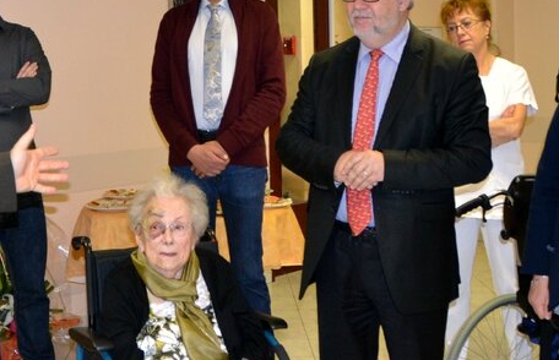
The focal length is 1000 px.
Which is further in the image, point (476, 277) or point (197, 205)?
point (476, 277)

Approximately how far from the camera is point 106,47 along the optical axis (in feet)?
18.8

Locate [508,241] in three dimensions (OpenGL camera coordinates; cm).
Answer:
(93, -25, -416)

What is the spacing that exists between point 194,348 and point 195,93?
1.88 m

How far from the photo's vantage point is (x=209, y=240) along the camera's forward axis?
305cm

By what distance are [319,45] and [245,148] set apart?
3052mm

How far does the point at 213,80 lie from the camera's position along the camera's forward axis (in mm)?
4384

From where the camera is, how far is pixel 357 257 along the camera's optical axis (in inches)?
113

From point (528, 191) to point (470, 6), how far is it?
1.11m

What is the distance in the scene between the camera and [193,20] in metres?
4.45

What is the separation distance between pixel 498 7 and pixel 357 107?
5.51 metres

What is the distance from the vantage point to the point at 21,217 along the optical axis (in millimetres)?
4105

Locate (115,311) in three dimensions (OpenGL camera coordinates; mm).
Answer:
(-452, -364, -2733)

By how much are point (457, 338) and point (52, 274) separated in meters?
2.48

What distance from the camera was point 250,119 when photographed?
14.0ft

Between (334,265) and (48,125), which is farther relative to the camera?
(48,125)

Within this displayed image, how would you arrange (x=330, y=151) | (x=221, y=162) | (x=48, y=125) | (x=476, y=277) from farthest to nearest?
(x=476, y=277) → (x=48, y=125) → (x=221, y=162) → (x=330, y=151)

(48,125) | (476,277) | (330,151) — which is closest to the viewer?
(330,151)

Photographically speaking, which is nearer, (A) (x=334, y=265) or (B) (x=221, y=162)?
(A) (x=334, y=265)

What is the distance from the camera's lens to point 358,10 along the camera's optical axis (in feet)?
9.18

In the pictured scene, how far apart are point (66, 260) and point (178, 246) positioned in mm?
2468

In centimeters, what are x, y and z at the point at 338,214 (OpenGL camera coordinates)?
(17, -10, -291)

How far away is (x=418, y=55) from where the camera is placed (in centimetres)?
283
